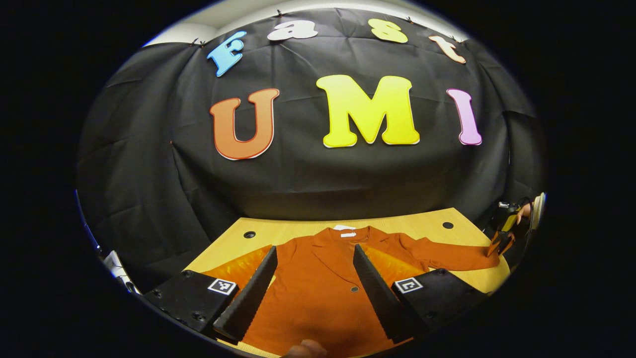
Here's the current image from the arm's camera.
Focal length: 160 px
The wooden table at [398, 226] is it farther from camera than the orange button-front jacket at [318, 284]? yes
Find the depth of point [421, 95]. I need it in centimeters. ~40.3 centimeters
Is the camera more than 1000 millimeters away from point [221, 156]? no
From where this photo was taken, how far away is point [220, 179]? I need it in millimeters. ~604 millimeters
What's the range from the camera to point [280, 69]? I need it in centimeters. ~45.7 centimeters
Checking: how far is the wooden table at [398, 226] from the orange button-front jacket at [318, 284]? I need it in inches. ~15.7 inches
